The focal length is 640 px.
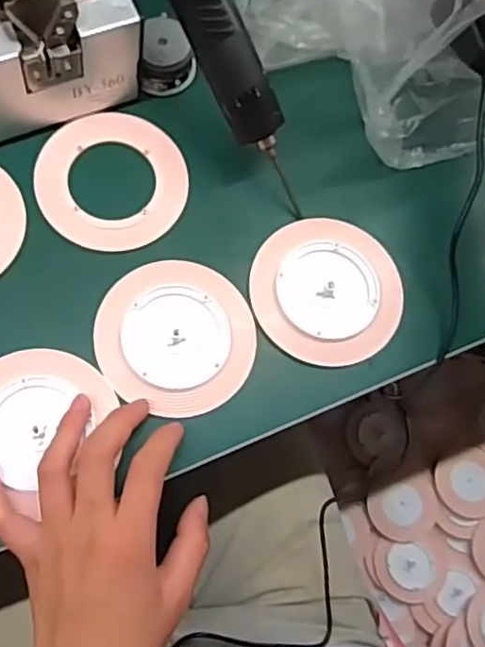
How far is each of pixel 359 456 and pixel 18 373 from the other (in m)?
0.66

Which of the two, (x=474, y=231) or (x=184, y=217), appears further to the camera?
(x=474, y=231)

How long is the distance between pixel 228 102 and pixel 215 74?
18 millimetres

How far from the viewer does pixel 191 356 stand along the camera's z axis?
1.320 feet

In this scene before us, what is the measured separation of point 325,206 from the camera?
0.47 metres

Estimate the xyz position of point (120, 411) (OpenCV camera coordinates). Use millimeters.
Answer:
(-73, 52, 371)

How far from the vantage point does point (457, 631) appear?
886 mm

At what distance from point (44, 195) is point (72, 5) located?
117 millimetres

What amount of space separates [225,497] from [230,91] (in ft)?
1.32

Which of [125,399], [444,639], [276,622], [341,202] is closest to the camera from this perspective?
[125,399]

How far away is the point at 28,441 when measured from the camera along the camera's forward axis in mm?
372

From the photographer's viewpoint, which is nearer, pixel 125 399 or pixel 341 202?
pixel 125 399

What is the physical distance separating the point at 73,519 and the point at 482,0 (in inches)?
13.40

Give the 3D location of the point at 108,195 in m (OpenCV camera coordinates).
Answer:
(-0.091, -0.086, 0.427)

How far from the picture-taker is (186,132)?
45.3 cm

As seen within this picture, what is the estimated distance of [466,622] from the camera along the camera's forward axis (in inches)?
35.04

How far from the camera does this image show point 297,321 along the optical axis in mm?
423

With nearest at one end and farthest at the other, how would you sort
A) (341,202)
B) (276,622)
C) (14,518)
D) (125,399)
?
(14,518) < (125,399) < (341,202) < (276,622)

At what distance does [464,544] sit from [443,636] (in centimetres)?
12.8

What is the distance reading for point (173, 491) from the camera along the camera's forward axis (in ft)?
2.08

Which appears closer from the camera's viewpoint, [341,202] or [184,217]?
[184,217]

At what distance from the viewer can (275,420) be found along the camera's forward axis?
0.41 meters

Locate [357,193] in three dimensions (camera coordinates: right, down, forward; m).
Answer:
(0.081, -0.093, 0.476)
